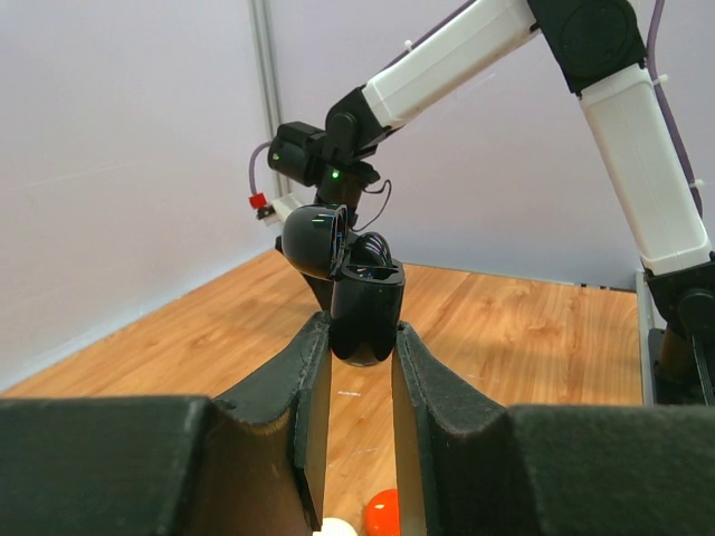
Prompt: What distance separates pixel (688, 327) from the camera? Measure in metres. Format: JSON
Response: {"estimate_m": 0.412}

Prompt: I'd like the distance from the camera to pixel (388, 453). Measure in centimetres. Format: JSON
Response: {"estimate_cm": 41.5}

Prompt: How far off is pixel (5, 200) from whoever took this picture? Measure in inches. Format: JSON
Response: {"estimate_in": 21.7}

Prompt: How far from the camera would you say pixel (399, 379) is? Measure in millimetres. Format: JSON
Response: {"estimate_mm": 105}

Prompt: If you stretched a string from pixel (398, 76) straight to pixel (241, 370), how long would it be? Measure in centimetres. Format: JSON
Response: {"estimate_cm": 39.4}

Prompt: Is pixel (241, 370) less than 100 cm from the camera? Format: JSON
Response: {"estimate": true}

